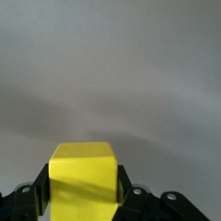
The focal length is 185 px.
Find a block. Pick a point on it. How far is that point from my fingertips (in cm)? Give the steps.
Where the fingertips would meet: at (86, 174), depth ≈ 16.4 cm
Block: at (82, 176), depth ≈ 13.5 cm
Forward = object depth − fingertip depth = 13.5 − 16.4 = -2.9 cm
Right of the fingertips ≈ 0.0 cm
Down from the fingertips ≈ -1.0 cm
Total distance = √(forward² + right² + down²) = √((-2.9)² + 0.0² + (-1.0)²) = 3.1 cm
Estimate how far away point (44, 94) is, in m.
0.267
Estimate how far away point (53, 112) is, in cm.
27.4
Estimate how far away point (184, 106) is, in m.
0.262
